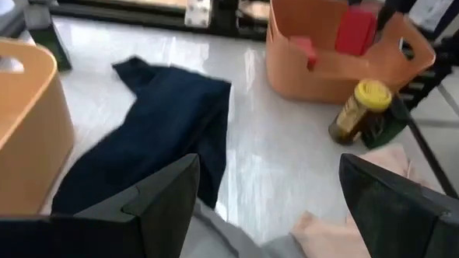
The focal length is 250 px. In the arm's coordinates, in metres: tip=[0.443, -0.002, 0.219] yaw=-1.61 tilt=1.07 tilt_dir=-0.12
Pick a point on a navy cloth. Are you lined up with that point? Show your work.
Navy cloth: at (173, 127)
Spot straight below the gripper: below the picture
Error right in the picture ≈ -0.087 m
Error up in the picture ≈ 0.162 m
Picture right, in the arm's axes = (cos(yaw), sin(yaw)) = (cos(-1.61), sin(-1.61)) = (-0.039, -0.999)
Picture up, in the arm's axes = (-sin(yaw), cos(yaw)) = (0.999, -0.039)
Move = error right × picture right + error up × picture up = -0.087 × (-0.039, -0.999) + 0.162 × (0.999, -0.039) = (0.165, 0.081) m
Target = tip + move = (0.443, -0.002) + (0.165, 0.081) = (0.608, 0.079) m
Distance to move = √(0.165² + 0.081²) = 0.184 m
Lined up (within 0.02 m)? 0.184 ≥ 0.02, so no
